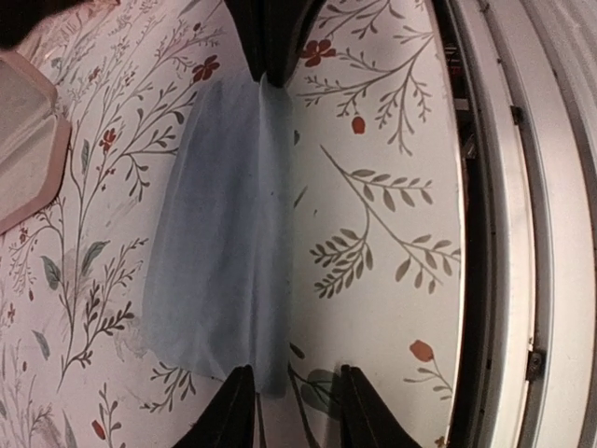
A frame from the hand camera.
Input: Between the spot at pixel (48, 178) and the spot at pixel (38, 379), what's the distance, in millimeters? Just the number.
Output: 127
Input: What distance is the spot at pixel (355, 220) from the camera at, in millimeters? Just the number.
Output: 112
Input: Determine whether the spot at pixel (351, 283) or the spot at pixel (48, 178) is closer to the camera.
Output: spot at pixel (351, 283)
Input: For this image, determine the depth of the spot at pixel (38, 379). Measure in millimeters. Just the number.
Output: 135
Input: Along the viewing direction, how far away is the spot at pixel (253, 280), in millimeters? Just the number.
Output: 115
